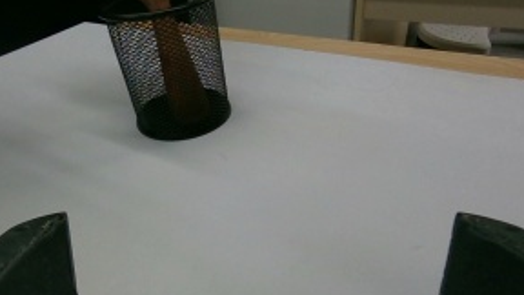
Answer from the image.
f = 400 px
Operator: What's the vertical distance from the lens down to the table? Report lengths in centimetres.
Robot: 16.2 centimeters
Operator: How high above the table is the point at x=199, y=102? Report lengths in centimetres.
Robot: 2.6 centimeters
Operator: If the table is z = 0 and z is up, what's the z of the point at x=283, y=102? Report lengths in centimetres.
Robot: 0.0 centimeters
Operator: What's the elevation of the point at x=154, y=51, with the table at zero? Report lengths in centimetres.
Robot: 7.1 centimeters
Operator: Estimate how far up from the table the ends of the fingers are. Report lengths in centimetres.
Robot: 8.4 centimeters
